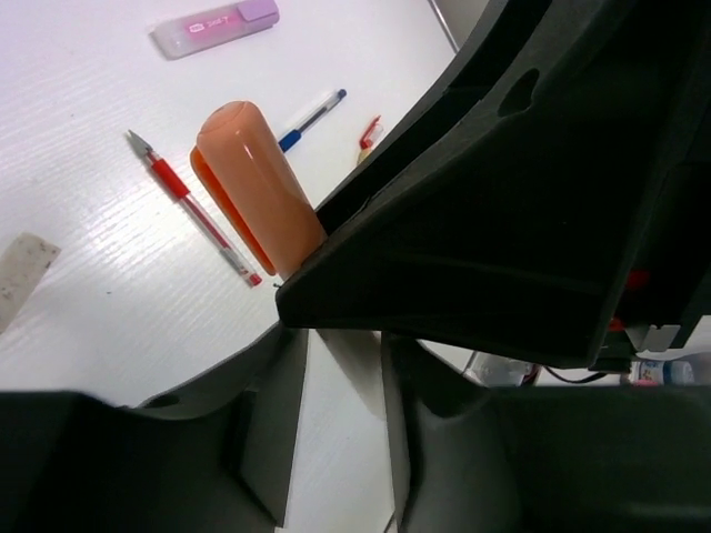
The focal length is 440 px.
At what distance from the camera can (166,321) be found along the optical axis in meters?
0.29

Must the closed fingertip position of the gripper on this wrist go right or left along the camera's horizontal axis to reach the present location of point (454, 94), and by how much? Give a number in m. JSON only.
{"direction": "right", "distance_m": 0.031}

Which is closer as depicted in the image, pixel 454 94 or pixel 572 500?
pixel 572 500

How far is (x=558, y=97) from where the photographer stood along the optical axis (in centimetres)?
7.2

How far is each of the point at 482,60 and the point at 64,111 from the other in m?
0.28

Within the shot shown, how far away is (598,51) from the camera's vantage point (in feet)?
0.22

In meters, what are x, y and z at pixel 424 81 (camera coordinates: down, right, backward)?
(-0.231, 0.081, -0.541)

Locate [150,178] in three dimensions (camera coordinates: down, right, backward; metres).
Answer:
(-0.062, -0.145, -0.300)

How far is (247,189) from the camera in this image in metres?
0.10

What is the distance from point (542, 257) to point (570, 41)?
44 mm

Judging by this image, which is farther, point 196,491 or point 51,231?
point 51,231

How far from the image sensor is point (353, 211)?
13.1 centimetres

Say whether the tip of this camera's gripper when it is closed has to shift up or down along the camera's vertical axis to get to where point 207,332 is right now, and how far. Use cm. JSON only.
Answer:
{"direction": "down", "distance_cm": 2.8}

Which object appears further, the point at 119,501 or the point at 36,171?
the point at 36,171

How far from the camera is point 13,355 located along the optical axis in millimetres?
237

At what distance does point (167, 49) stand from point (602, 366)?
1.652 feet

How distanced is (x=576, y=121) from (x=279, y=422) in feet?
0.27

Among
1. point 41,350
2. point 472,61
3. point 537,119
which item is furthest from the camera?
point 41,350

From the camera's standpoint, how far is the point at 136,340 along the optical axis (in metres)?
0.28

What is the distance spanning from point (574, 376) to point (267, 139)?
0.63 m

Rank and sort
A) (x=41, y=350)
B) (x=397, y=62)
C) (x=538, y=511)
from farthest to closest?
(x=397, y=62) > (x=41, y=350) > (x=538, y=511)

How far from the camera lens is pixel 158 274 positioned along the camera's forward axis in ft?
0.96

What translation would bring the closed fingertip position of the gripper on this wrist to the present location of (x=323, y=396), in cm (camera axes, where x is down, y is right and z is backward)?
(9.2, -2.4, -22.0)

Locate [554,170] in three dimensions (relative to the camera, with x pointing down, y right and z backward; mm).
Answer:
(-19, 38, -84)

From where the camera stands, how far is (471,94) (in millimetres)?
111

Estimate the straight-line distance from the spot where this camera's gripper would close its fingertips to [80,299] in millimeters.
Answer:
198

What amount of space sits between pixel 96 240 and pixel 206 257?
2.82 inches
